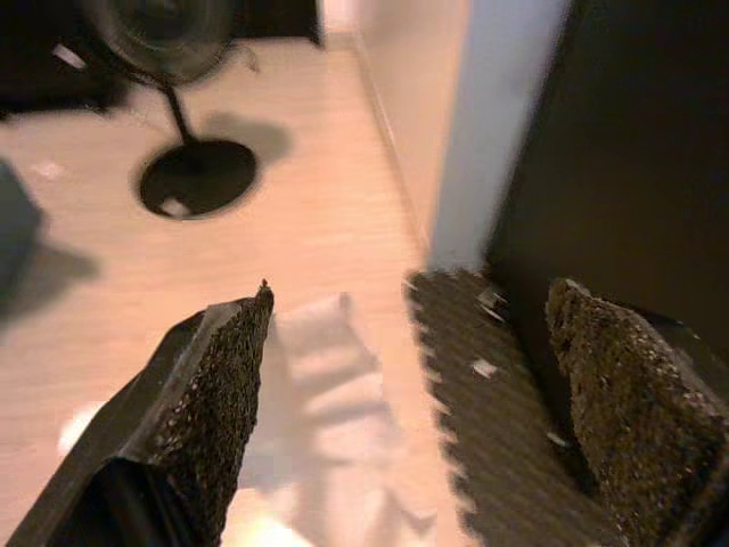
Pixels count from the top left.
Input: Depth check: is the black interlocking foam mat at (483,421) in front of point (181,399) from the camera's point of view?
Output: no
